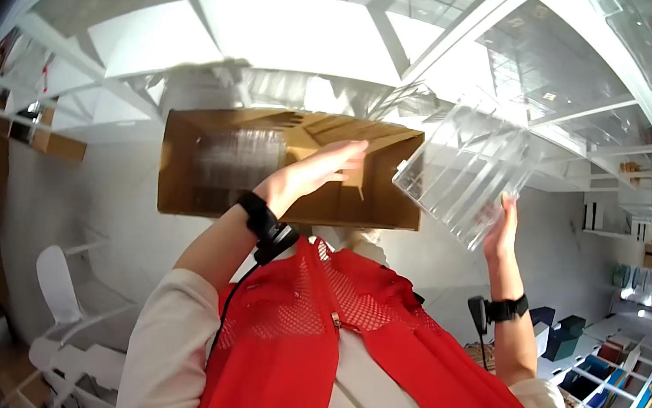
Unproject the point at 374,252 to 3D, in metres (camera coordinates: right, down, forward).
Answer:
(0.149, 0.150, 0.801)

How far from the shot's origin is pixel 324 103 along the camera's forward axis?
902 mm

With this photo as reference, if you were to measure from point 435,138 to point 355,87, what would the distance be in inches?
24.64

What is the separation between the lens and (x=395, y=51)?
542mm

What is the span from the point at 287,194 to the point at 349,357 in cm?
21.1

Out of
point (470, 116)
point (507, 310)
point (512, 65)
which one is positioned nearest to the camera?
point (507, 310)

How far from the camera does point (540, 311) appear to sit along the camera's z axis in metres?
1.366

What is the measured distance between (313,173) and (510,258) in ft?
1.095

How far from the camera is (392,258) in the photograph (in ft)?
4.322

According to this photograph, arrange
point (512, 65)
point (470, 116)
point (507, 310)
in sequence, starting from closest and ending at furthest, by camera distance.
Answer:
point (507, 310)
point (512, 65)
point (470, 116)

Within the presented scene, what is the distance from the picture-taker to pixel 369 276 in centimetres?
43.9

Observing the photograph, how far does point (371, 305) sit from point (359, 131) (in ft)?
2.274

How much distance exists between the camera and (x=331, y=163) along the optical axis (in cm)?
35.9

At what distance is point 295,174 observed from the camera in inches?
13.60

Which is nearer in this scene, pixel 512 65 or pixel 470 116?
pixel 512 65

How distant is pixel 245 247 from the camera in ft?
1.064

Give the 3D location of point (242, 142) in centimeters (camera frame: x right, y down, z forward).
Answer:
(-33.5, -24.5, 101.6)

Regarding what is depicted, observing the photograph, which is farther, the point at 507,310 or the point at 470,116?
the point at 470,116

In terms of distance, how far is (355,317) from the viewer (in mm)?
314

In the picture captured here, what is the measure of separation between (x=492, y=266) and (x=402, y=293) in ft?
0.531

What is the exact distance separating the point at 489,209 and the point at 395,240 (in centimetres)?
81.6

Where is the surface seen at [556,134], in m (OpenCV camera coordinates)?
(0.829, -0.276, 0.682)
